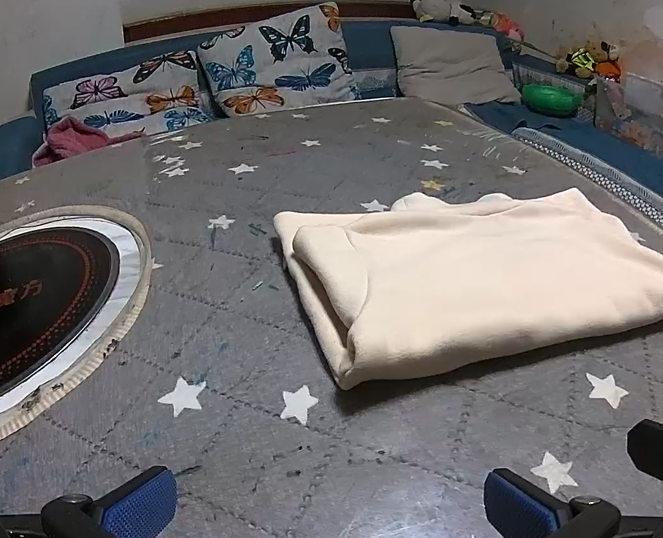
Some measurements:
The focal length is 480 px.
[request] What's the distance from my viewpoint to the spot at pixel (558,76)?
1: 3.42 meters
2: 2.02 meters
[reply] 2
[request] how far between the spot at pixel (418,509) and the spot at pixel (275,265)
1: 0.42 meters
2: 0.19 meters
[reply] 2
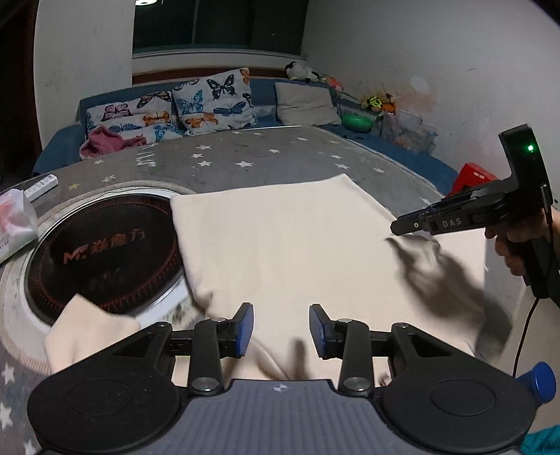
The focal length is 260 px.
[request] What's the distance from my viewpoint to the spot at pixel (141,248)?
1: 0.13 meters
2: 0.25 meters
[reply] 2
[request] how far between the spot at pixel (223,330) and the spot at pixel (141,248)
1: 0.31 meters
2: 0.20 meters
[reply] 2
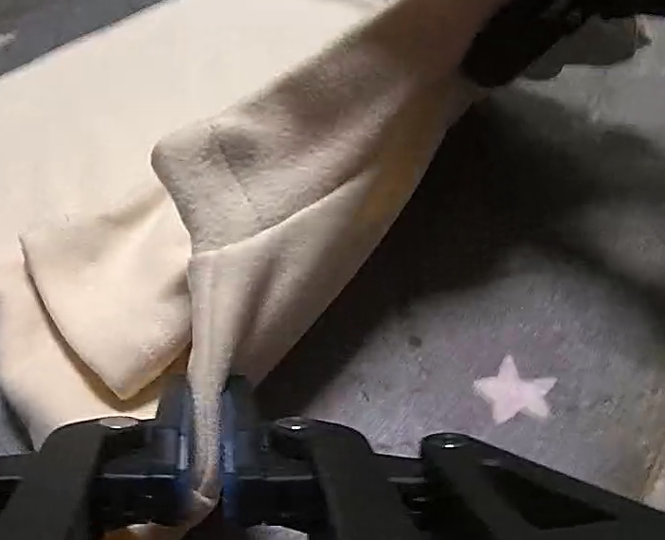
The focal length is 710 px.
[request] What's the distance from my viewpoint to the spot at pixel (279,217)?
1: 0.17 meters
2: 0.28 meters
3: 0.10 meters
[reply] 1
[request] how far between the spot at pixel (611,420) and the spot at pixel (377,419)
1: 0.01 meters
2: 0.02 meters
3: 0.03 meters
4: 0.06 meters
[reply] 4
